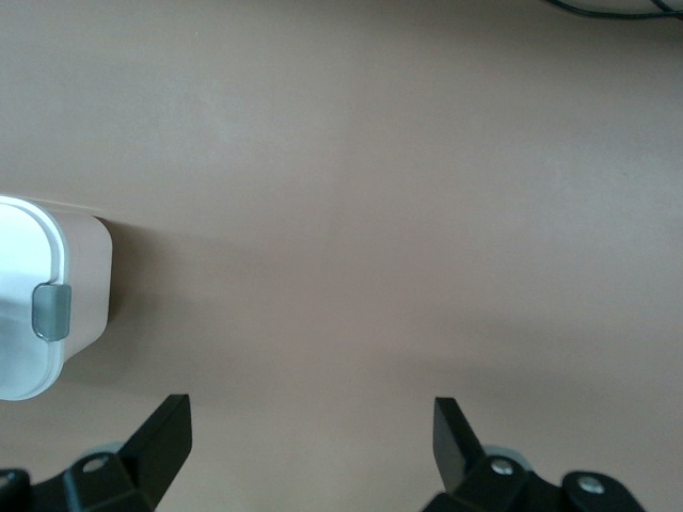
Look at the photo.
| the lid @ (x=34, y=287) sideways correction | Left 332 mm |
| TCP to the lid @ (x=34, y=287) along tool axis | 297 mm |
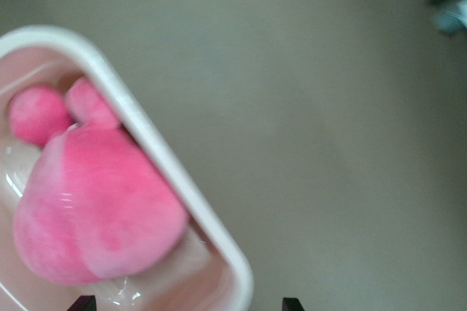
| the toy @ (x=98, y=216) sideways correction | Left 92 mm |
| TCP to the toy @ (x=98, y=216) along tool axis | 126 mm |
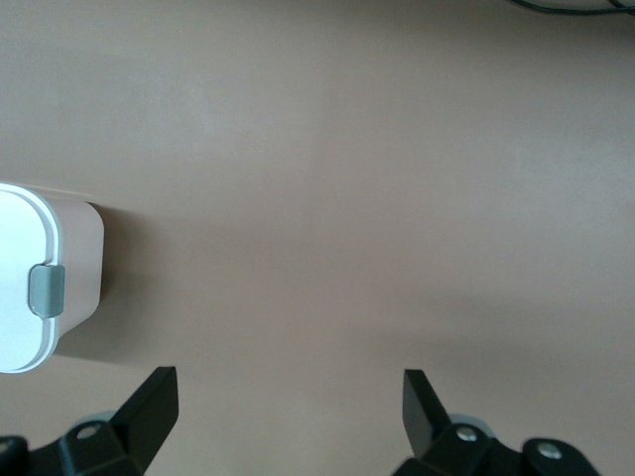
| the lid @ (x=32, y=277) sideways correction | Left 330 mm |
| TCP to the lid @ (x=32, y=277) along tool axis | 293 mm |
